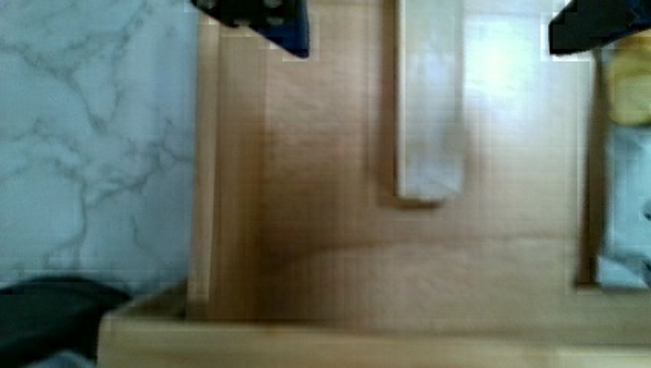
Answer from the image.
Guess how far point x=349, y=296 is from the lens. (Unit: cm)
I'd estimate 25.5 centimeters.
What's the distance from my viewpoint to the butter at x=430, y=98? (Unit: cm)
Looks like 22.7 centimeters.
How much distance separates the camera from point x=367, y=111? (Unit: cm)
Depth: 26.0 centimeters.
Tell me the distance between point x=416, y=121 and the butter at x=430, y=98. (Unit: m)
Straight line: 0.013 meters.
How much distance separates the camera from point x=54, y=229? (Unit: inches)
I'd estimate 11.9 inches.
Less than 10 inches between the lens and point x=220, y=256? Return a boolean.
true
